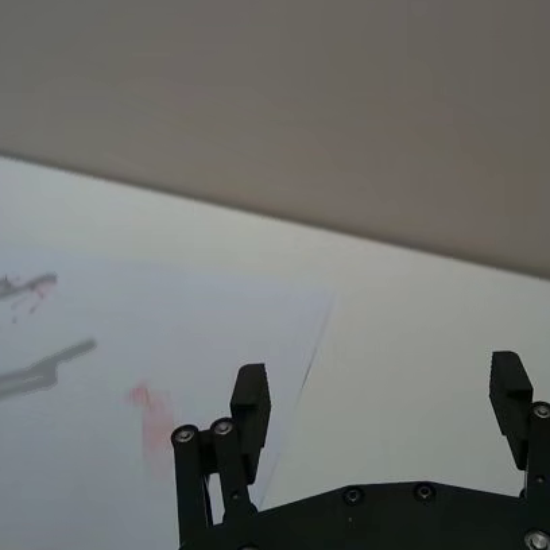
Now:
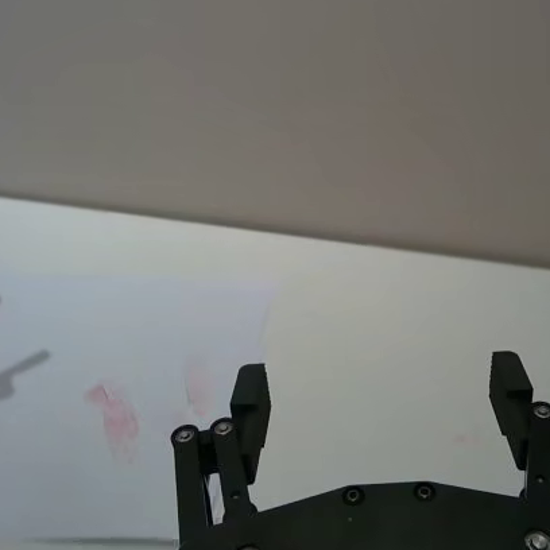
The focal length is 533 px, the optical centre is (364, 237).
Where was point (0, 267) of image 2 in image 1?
[59, 245]
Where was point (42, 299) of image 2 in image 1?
[95, 283]
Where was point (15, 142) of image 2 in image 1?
[85, 118]
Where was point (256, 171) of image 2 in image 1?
[325, 165]
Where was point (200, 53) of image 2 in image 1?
[275, 34]
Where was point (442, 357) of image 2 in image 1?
hidden
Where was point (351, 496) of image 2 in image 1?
on the gripper
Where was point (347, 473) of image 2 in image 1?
hidden
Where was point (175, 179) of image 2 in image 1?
[240, 167]
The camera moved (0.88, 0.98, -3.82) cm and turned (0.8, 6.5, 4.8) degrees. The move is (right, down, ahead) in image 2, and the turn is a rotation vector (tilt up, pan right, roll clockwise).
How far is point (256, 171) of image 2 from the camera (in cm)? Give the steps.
Same point in image 1: (325, 165)
Lens distortion: small
Corrected for the turn = (325, 165) rotated by (-0.8, -6.5, -4.8) degrees = (258, 178)
Parallax in y = 178 - 171 = 7 px, too small to triangulate
Depth by eye ≈ 45.3 cm
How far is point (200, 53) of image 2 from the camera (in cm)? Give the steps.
Same point in image 1: (275, 34)
Lens distortion: small
Corrected for the turn = (275, 34) rotated by (-0.8, -6.5, -4.8) degrees = (195, 48)
Parallax in x = 195 - 200 = -5 px, too small to triangulate
Depth by eye ≈ 39.9 cm
